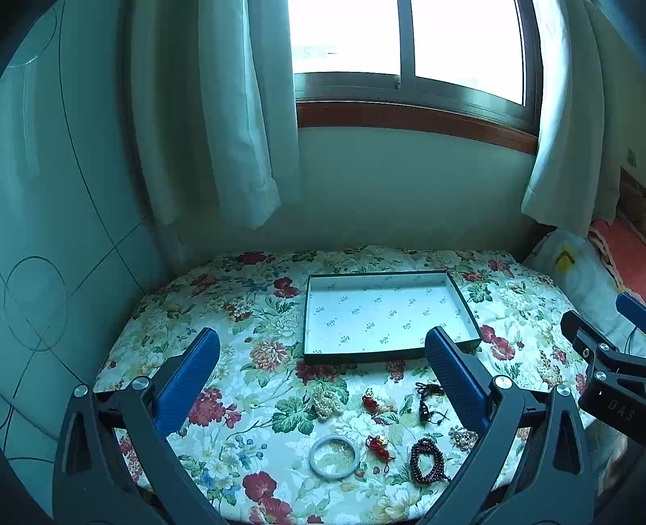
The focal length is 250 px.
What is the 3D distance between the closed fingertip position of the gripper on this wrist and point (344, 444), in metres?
0.266

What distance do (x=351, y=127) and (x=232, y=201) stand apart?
1.170ft

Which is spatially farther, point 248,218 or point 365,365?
point 248,218

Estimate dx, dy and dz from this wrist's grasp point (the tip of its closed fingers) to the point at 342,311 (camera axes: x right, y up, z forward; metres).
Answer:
(0.040, -0.064, 0.366)

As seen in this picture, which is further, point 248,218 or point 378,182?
point 378,182

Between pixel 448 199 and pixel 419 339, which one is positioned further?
pixel 448 199

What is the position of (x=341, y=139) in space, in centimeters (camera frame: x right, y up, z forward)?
(4.8, 32.2, 59.6)

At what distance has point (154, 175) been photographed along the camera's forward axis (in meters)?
0.491

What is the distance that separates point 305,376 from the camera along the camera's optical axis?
0.379 metres

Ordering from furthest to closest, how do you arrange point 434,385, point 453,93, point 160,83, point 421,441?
point 453,93 → point 160,83 → point 434,385 → point 421,441

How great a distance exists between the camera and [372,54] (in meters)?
0.551

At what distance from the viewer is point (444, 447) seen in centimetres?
25.2

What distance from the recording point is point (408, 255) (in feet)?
2.180

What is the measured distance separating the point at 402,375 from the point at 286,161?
508mm

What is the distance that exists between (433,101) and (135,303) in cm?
108.4

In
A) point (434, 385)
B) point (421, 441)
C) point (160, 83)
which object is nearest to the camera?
point (421, 441)

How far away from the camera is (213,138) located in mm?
404

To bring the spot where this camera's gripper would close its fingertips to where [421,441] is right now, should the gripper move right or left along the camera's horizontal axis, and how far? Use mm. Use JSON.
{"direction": "right", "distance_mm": 138}

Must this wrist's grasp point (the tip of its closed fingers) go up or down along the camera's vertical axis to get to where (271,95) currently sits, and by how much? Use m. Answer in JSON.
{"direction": "up", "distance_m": 0.398}

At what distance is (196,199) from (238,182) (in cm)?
25.5

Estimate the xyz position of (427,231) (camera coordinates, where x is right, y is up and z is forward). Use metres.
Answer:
(0.333, 0.099, 0.738)

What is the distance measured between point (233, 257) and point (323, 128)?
1.467 feet

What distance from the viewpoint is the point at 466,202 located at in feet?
2.227

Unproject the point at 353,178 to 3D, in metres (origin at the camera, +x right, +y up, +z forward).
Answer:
(0.083, 0.231, 0.654)

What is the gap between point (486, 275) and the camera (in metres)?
0.589

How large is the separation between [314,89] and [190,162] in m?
0.399

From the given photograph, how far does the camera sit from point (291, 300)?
530mm
